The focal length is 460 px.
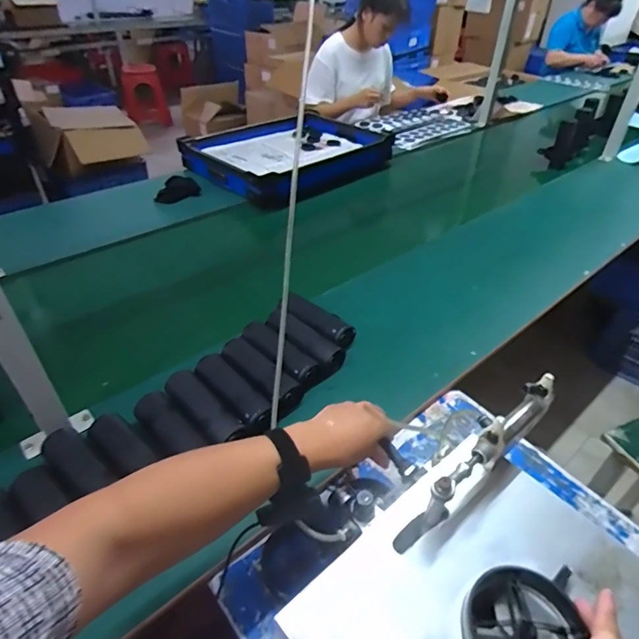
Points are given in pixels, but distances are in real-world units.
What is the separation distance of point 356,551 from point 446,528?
0.308ft

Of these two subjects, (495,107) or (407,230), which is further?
(495,107)

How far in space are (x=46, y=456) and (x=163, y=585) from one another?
0.837 feet

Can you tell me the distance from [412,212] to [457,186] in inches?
11.00

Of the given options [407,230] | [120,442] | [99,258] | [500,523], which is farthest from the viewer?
[407,230]

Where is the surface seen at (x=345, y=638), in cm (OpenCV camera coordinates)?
(2.3, 27.7, 39.7)

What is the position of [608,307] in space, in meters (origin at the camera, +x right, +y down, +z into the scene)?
(1.135, -0.048, 1.789)

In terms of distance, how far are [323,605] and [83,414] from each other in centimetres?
50.0

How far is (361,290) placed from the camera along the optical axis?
1.008 meters

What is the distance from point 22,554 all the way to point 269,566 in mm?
331

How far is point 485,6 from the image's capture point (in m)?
1.768

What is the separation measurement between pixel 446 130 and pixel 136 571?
6.588 ft

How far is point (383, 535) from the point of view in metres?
0.458

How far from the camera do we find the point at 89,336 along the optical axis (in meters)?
1.033

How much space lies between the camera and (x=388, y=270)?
1.056 metres

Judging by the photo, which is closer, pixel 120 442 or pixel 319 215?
pixel 120 442

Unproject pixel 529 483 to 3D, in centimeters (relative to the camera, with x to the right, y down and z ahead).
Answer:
(23.1, 18.0, 49.9)

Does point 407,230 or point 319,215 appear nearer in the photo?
point 319,215

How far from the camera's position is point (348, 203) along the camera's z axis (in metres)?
1.565

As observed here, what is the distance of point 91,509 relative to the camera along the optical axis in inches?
14.58

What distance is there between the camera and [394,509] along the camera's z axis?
1.612 ft

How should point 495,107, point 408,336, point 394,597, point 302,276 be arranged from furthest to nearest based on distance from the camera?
1. point 495,107
2. point 302,276
3. point 408,336
4. point 394,597

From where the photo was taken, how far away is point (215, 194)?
1387mm
